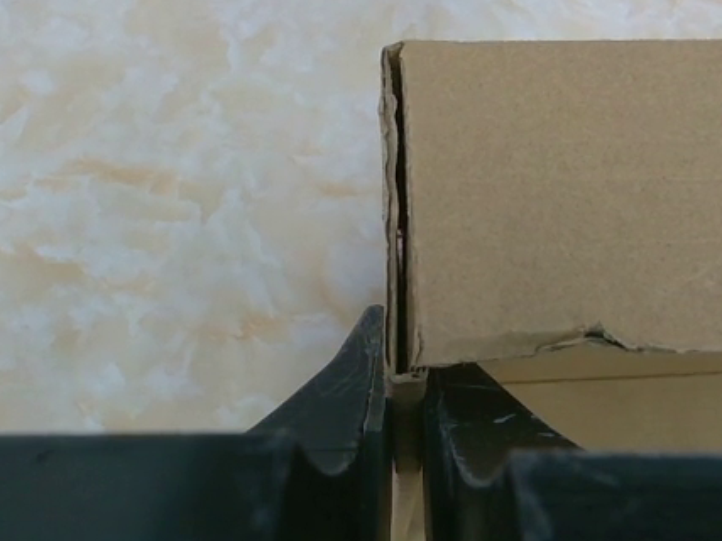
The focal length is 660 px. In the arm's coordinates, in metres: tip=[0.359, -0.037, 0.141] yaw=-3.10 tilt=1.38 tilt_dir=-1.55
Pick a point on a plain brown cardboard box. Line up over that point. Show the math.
Plain brown cardboard box: at (694, 224)
Where the gripper would land: (408, 322)
Gap right in the picture ≈ 0.036 m
Gap up in the picture ≈ -0.007 m (as if seen from straight overhead; perspective puts the point's pixel above the landing spot)
Picture right, in the arm's axes = (cos(yaw), sin(yaw)) = (cos(-3.10), sin(-3.10)) = (-0.999, -0.042)
Picture up, in the arm's axes = (-sin(yaw), cos(yaw)) = (0.042, -0.999)
Move = gap right * picture right + gap up * picture up = 0.036 * (-0.999, -0.042) + (-0.007) * (0.042, -0.999) = (-0.036, 0.005) m
Target = tip + move = (0.359, -0.037) + (-0.036, 0.005) = (0.323, -0.032) m
Distance to move = sqrt((-0.036)^2 + 0.005^2) = 0.036 m
Lined up to begin with (within 0.02 m)? 0.036 >= 0.02, so no
